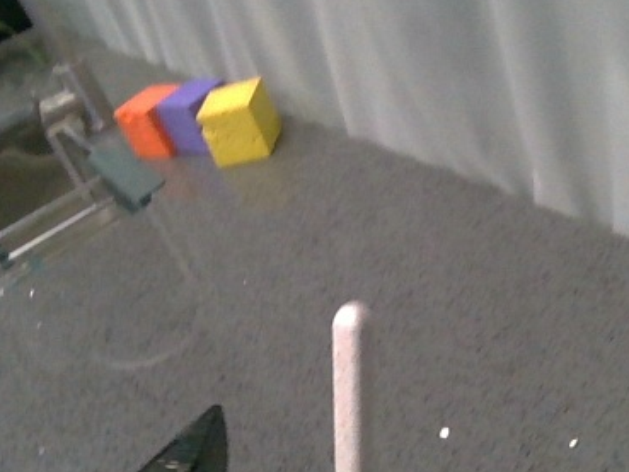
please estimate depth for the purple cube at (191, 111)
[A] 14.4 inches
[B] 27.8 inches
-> B
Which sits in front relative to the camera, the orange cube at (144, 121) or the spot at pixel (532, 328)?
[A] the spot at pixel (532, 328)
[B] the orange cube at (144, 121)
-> A
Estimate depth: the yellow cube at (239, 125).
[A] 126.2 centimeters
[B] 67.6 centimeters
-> B
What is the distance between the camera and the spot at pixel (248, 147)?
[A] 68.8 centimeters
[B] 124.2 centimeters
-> A
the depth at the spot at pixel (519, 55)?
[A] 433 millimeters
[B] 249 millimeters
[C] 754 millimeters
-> A
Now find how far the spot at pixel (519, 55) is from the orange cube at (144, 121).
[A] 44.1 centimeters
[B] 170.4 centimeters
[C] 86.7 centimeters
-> A
